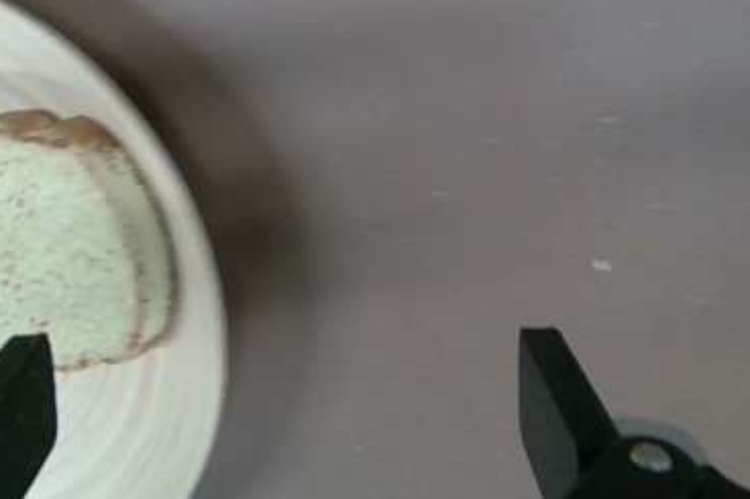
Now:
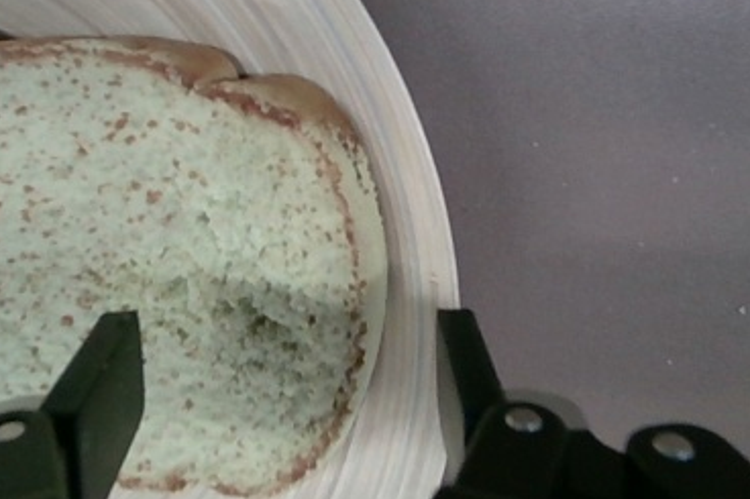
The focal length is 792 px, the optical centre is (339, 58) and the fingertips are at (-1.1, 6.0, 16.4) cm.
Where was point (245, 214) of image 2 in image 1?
[62, 201]
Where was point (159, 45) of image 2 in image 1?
[2, 118]
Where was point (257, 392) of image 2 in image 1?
[102, 300]
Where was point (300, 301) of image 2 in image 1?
[102, 243]
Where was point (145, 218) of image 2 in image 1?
[20, 216]
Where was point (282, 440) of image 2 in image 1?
[122, 325]
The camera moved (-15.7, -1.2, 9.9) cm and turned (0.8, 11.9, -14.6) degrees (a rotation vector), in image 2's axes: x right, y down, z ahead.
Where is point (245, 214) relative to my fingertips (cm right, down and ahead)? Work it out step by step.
In image 1: (62, 201)
Lens distortion: small
Corrected for the turn = (62, 201) rotated by (-0.8, -11.9, 14.6) degrees = (-173, 123)
Shift in x = -173 − 245 = -418 px
Pixels from centre = -173 − 339 = -512 px
Depth = (focal length × move right − pixels from centre × move ahead) ÷ shift = (792 × (-15.7) − (-512) × 9.9) ÷ (-418) = (-12434.4 − (-5068.8)) ÷ (-418) = -7365.6 ÷ (-418) = 17.6 cm
Right of the camera = (x − centre x) × depth ÷ focal length = (245 − 339) × 17.6 ÷ 792 = -2.1 cm
Down from the camera = (y − centre y) × depth ÷ focal length = (214 − 58) × 17.6 ÷ 792 = 3.5 cm
Offset = (right, down, depth) − fingertips = (-2.1, 3.5, 17.6) − (-1.1, 6.0, 16.4) = (-1.0, -2.5, 1.2) cm
Would closing now pinch that exact spot? no
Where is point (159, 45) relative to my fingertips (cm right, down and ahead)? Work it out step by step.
In image 1: (2, 118)
Lens distortion: small
Corrected for the turn = (2, 118) rotated by (-0.8, -11.9, 14.6) degrees = (-220, 17)
Shift in x = -220 − 159 = -379 px
Pixels from centre = -220 − 339 = -559 px
Depth = (focal length × move right − pixels from centre × move ahead) ÷ shift = (792 × (-15.7) − (-559) × 9.9) ÷ (-379) = (-12434.4 − (-5534.1)) ÷ (-379) = -6900.3 ÷ (-379) = 18.2 cm
Right of the camera = (x − centre x) × depth ÷ focal length = (159 − 339) × 18.2 ÷ 792 = -4.1 cm
Down from the camera = (y − centre y) × depth ÷ focal length = (45 − 58) × 18.2 ÷ 792 = -0.3 cm
Offset = (right, down, depth) − fingertips = (-4.1, -0.3, 18.2) − (-1.1, 6.0, 16.4) = (-3.0, -6.3, 1.8) cm
Would closing now pinch that exact spot? no
